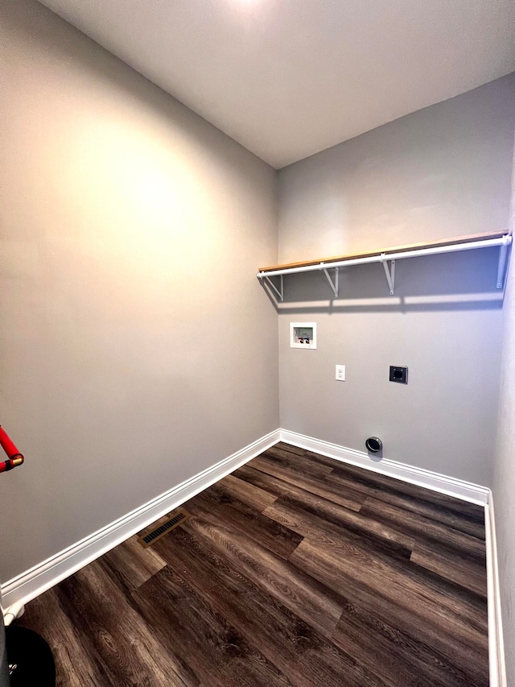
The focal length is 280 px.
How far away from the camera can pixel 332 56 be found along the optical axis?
135 cm

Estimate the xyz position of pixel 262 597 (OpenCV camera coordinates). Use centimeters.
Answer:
(2, 105, 115)

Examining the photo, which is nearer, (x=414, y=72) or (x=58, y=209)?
(x=58, y=209)

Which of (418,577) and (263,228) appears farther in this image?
(263,228)

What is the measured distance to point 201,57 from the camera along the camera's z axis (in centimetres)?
136

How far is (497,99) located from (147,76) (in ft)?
6.12

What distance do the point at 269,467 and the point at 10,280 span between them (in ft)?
6.31

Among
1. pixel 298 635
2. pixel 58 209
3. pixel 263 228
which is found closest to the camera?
pixel 298 635

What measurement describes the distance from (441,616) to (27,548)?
1.69 m

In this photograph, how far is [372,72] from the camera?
1429 millimetres

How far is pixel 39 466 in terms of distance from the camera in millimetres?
1187

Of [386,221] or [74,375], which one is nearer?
[74,375]

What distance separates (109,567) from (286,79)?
2620 millimetres

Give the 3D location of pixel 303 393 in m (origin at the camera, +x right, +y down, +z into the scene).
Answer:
(0.40, 0.43, 2.39)

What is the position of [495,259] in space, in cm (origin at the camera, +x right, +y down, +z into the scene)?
(131, -46, 152)

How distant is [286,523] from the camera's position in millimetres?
1558

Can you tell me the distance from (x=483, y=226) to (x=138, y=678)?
2502 mm

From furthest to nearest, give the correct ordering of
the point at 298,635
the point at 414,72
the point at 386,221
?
the point at 386,221 > the point at 414,72 > the point at 298,635

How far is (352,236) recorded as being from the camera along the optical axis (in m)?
2.02

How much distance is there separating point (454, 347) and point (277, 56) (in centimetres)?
183

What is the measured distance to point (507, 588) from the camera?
87 centimetres

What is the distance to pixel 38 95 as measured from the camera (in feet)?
3.67

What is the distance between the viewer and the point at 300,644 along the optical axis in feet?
3.22
